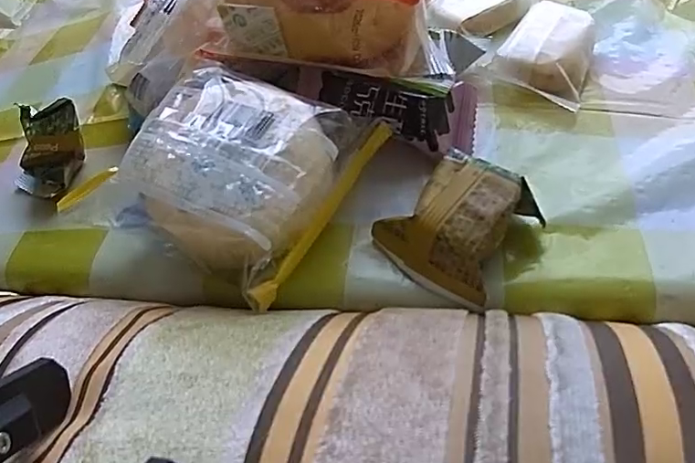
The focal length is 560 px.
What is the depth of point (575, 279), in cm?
19.7
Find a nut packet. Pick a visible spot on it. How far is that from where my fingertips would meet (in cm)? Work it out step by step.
Where the fingertips would meet: pixel (432, 459), depth ≈ 12.9 cm
Nut packet: pixel (468, 204), depth ≈ 19.0 cm
Ahead = object depth - fingertip depth = 19.0 - 12.9 = 6.1 cm
Right of the fingertips ≈ 1.3 cm
Down from the fingertips ≈ -7.1 cm
Distance = √(ahead² + right² + down²) = √(6.1² + 1.3² + (-7.1)²) = 9.5 cm
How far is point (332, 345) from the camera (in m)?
0.147
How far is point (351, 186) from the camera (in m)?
0.225
